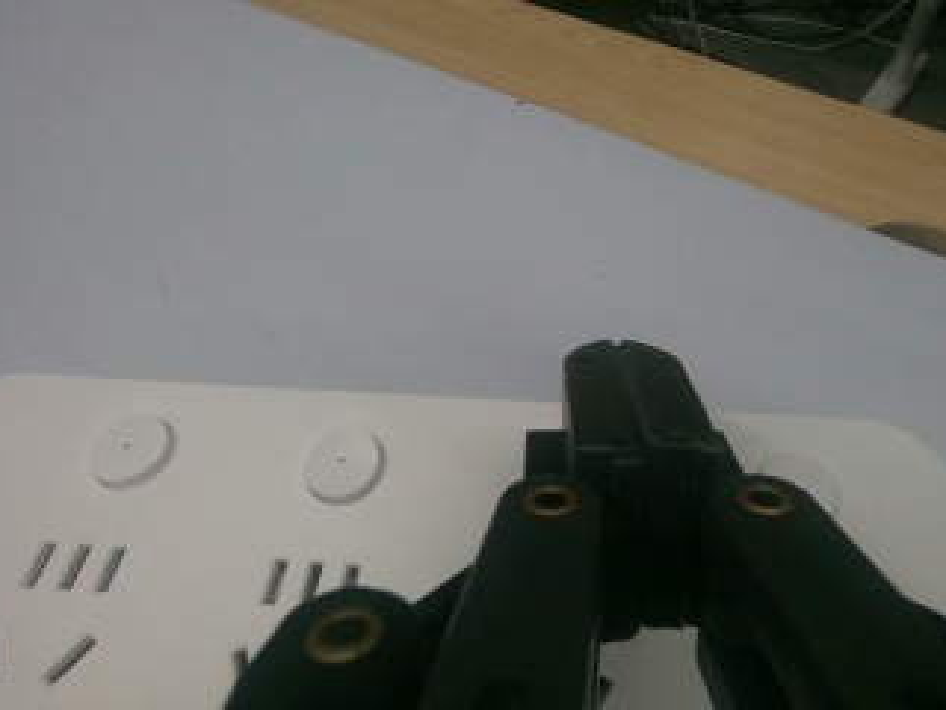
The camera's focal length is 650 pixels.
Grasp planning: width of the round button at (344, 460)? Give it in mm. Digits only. 15
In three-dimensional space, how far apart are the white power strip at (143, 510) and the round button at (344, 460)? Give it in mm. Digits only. 37
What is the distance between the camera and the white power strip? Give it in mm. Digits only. 117
